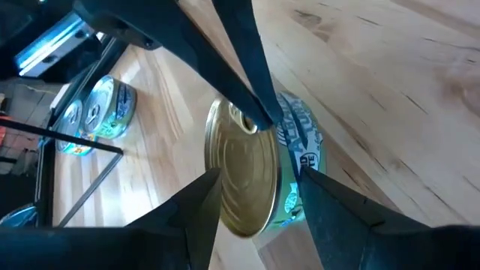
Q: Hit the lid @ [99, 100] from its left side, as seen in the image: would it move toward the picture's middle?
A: yes
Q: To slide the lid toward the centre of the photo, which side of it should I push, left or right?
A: left
